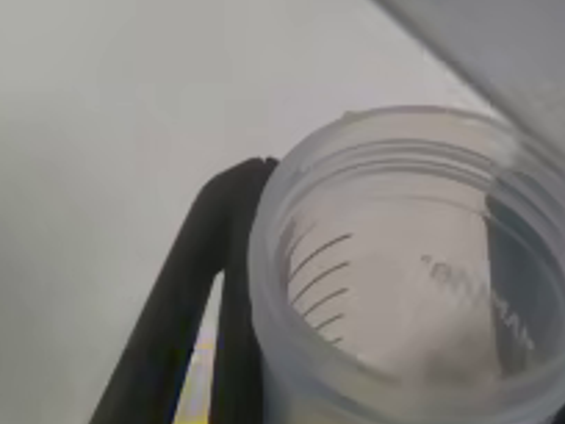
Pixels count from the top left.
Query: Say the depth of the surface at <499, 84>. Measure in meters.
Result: 0.391 m
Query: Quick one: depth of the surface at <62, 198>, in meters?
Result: 0.353 m
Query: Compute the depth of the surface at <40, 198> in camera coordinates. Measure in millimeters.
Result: 351 mm
